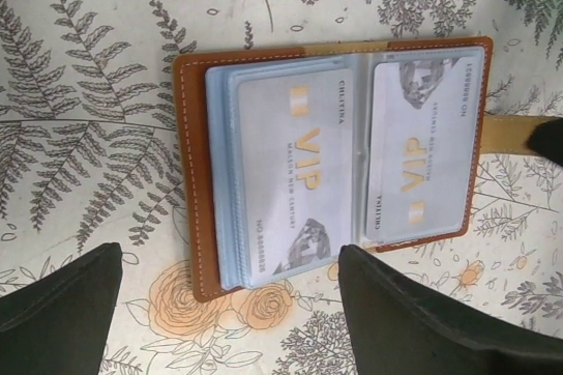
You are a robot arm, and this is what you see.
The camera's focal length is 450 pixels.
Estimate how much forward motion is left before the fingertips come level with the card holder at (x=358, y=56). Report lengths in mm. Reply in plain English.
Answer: In the gripper's forward direction, the gap from the tips to the card holder at (x=358, y=56) measures 83 mm.
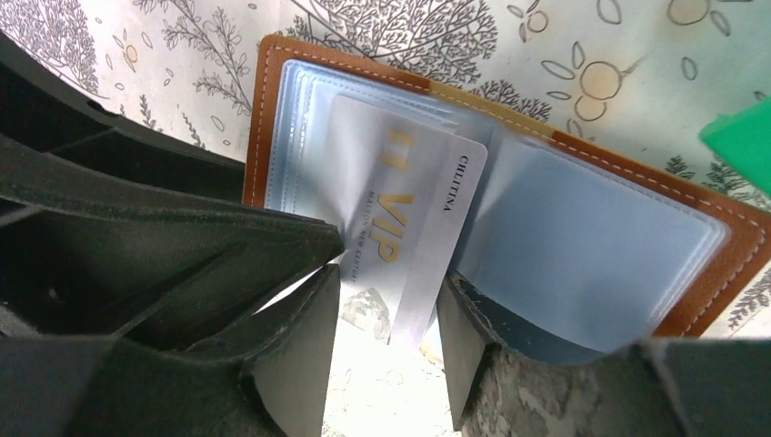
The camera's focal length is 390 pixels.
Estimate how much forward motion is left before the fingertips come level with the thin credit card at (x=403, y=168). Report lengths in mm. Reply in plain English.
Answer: In the gripper's forward direction, the gap from the tips to the thin credit card at (x=403, y=168) measures 11 mm.
